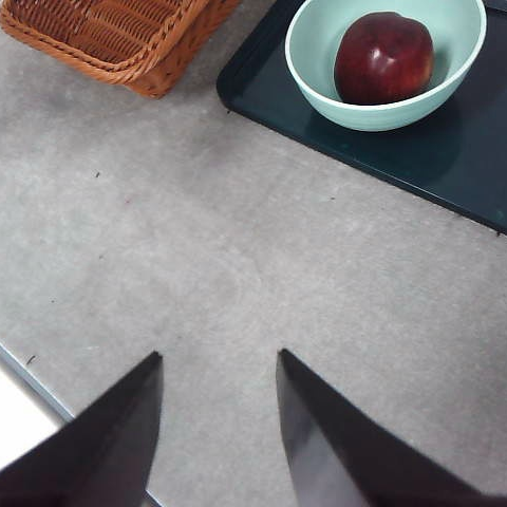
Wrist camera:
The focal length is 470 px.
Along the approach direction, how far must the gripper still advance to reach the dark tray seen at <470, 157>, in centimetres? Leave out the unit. 20.7
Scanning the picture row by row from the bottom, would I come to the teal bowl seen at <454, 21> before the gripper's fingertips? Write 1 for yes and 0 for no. 0
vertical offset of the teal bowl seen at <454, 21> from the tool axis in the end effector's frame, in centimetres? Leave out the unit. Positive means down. -10.0
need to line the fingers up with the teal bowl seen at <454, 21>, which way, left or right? right
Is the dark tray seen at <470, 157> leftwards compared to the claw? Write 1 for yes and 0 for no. 0
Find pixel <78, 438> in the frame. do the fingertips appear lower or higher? higher
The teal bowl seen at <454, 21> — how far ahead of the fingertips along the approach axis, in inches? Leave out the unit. 9.6
